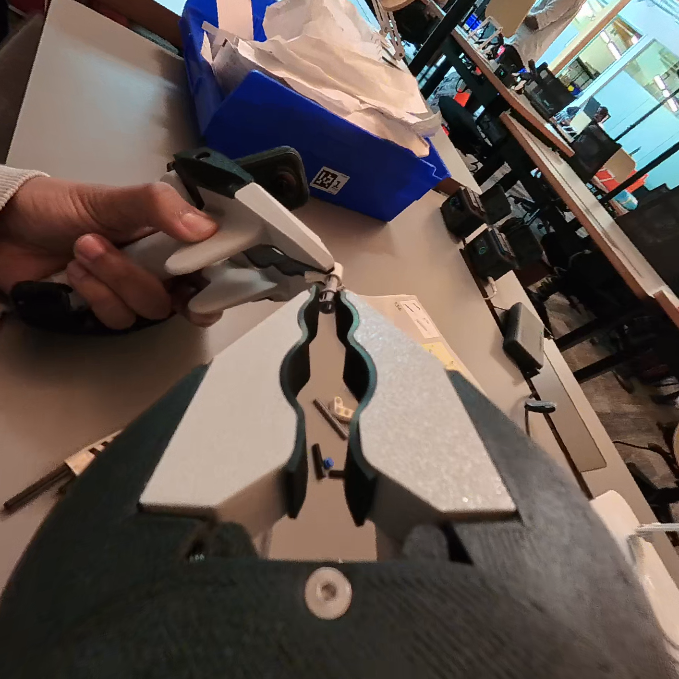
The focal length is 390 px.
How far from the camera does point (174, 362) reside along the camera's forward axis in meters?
0.252

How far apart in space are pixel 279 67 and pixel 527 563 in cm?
40.9

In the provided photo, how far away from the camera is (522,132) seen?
201.1 centimetres

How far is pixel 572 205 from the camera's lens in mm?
1719

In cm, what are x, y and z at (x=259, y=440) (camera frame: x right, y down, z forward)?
(-1.6, 1.9, 7.6)

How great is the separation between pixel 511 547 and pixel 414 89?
0.512 meters

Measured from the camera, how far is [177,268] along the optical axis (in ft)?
0.551

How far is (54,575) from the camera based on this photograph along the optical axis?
0.055 metres

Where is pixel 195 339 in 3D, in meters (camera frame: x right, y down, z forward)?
(-0.103, -0.001, 0.270)

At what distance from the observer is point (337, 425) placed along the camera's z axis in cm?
30.3

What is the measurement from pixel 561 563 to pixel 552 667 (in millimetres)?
16

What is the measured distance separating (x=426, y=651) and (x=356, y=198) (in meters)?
0.486

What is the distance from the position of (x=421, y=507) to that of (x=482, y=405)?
3.0 centimetres

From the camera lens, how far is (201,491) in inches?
2.62

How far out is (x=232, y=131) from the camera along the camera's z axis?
0.352 meters

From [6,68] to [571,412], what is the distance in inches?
33.62

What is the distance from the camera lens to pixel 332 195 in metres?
0.466

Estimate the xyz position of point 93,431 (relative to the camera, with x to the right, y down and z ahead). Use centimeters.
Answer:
(-13.2, 4.9, 20.5)
